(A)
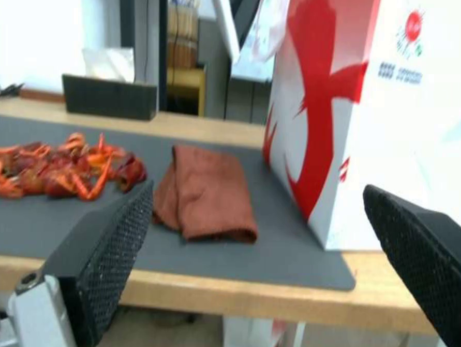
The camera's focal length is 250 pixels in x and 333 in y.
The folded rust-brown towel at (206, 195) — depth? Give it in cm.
33.7

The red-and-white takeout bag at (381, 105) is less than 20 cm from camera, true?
no

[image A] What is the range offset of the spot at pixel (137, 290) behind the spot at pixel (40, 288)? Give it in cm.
15.8

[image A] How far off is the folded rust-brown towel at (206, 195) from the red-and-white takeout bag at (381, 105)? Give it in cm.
21.8

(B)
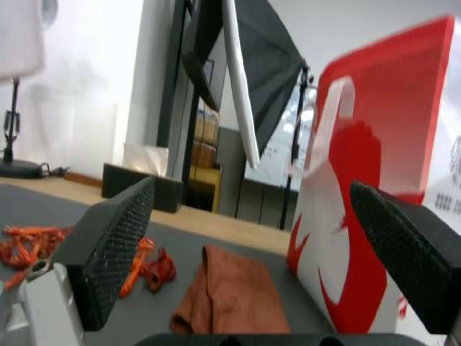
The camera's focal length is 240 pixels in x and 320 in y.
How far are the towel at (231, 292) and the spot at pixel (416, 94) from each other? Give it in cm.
28.0

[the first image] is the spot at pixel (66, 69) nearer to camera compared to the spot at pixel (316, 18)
no

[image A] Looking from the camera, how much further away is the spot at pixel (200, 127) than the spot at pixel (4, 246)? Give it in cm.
53.0

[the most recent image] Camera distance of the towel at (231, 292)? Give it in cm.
32.1

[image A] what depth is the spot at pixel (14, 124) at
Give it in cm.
55.8

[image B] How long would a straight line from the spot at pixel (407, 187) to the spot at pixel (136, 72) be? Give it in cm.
88.4

